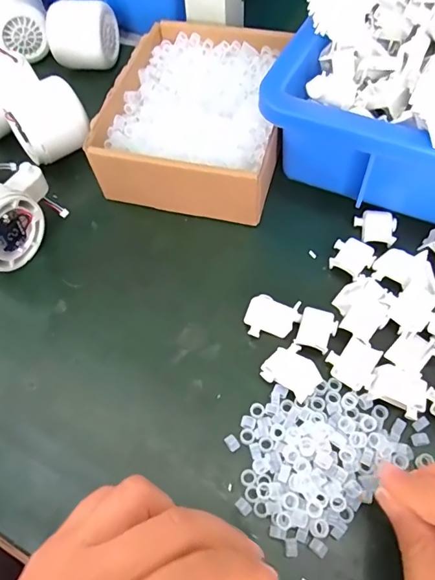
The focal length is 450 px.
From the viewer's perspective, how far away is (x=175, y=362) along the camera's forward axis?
295mm

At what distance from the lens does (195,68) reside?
39.3 cm

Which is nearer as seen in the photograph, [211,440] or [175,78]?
[211,440]

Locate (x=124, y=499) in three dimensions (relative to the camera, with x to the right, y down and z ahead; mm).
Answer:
(-39, 89, 193)

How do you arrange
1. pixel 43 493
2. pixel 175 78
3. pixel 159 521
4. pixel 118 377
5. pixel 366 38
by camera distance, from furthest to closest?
1. pixel 175 78
2. pixel 366 38
3. pixel 118 377
4. pixel 43 493
5. pixel 159 521

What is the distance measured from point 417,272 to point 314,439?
138mm

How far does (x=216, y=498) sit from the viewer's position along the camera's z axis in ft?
0.82

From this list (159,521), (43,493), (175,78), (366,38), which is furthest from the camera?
(175,78)

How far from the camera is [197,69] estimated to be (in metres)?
0.39

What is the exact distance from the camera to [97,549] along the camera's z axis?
17.9cm

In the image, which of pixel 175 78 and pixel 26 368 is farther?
pixel 175 78

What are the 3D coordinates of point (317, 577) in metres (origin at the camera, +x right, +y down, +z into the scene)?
(0.051, 0.146, 0.231)

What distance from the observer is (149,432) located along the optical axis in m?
0.28

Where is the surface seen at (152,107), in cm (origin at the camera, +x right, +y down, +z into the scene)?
(-5.4, -15.0, 37.5)

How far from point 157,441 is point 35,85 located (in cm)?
29.4

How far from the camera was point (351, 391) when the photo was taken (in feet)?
0.91

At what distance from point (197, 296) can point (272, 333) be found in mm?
60

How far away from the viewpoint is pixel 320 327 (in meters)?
0.29

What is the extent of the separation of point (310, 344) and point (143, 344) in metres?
0.11

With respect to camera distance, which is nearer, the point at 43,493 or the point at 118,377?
the point at 43,493

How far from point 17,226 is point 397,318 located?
10.49 inches

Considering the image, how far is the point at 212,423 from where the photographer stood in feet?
0.90

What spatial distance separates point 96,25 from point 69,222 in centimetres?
19.6
